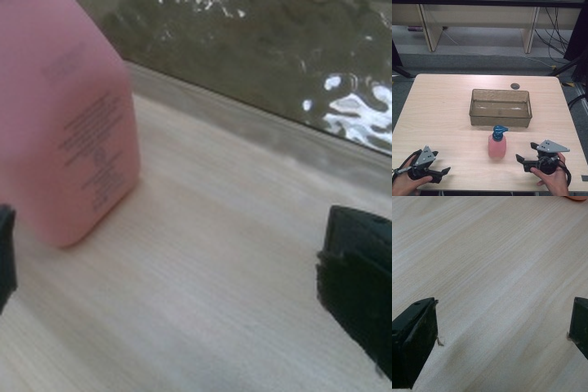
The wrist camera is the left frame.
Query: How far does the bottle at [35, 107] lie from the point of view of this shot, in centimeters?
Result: 12.7 cm
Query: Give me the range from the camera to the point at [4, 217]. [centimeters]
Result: 8.6 cm
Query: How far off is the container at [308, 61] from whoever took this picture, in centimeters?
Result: 20.4 cm
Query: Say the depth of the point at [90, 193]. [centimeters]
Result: 16.9 cm
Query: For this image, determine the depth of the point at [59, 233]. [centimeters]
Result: 16.8 cm
